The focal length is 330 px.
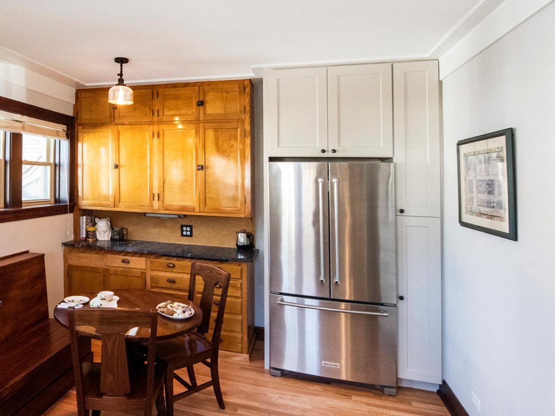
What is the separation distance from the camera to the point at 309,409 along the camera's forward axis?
2.44 m

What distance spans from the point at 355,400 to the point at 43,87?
151 inches

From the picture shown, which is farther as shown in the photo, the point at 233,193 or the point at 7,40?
the point at 233,193

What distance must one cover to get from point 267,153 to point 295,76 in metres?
0.68

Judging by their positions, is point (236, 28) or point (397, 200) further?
point (397, 200)

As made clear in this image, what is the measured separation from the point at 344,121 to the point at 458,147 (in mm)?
816

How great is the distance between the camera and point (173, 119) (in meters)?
3.17

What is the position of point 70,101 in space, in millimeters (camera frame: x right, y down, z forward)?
(-2250, -1154, 3264)

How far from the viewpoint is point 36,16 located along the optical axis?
181cm

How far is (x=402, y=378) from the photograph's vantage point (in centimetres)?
283

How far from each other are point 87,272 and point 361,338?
2.70 metres

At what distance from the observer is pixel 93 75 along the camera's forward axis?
2962 millimetres

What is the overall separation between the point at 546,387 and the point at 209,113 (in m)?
2.90

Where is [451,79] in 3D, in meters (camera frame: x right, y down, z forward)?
(1.22, -0.93, 2.63)

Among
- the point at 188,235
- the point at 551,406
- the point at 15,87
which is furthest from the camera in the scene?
the point at 188,235

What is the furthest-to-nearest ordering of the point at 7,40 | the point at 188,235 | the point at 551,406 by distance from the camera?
1. the point at 188,235
2. the point at 7,40
3. the point at 551,406

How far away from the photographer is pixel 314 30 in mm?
2243

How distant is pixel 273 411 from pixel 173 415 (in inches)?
27.8

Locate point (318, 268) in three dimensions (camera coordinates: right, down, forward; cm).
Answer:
(30, 49, 275)

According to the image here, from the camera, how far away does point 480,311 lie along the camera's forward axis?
7.44 feet

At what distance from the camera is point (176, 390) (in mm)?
2480

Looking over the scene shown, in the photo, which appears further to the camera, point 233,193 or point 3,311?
point 233,193

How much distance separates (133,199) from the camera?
3269 millimetres
